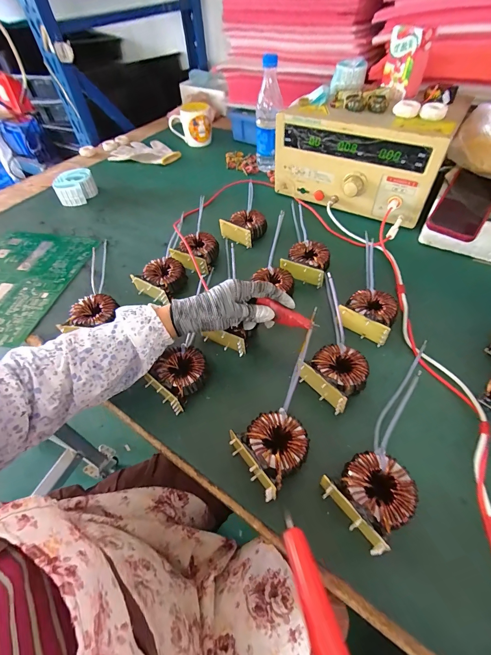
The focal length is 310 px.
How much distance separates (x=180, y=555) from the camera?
0.420 meters

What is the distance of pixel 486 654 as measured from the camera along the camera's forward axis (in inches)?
9.97

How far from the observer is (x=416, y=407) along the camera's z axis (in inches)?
14.94

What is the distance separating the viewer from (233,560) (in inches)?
16.95

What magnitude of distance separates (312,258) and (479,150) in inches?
13.21

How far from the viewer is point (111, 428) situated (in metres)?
1.162

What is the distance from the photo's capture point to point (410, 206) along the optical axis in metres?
0.591

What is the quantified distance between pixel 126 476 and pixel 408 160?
696 millimetres

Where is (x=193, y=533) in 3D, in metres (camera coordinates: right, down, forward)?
(-0.071, 0.281, 0.424)

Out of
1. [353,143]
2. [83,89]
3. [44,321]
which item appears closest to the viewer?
[44,321]

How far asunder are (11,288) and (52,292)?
0.250 feet

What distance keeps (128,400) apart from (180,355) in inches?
3.58

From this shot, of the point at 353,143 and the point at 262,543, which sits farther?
the point at 353,143

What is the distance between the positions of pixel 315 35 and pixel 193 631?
118.7 cm

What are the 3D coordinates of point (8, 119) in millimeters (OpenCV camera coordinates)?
(-936, -820, 1224)

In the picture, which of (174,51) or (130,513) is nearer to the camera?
(130,513)

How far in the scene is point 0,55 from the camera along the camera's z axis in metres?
1.068

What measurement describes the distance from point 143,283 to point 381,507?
0.446 metres

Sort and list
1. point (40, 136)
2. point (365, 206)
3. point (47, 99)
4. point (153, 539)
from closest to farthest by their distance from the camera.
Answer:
point (153, 539)
point (365, 206)
point (47, 99)
point (40, 136)

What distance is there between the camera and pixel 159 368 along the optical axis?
0.407m

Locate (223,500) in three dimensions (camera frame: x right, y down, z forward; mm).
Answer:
(-24, 187, 336)

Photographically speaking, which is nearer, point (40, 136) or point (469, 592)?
point (469, 592)

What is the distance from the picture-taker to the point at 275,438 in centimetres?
34.6
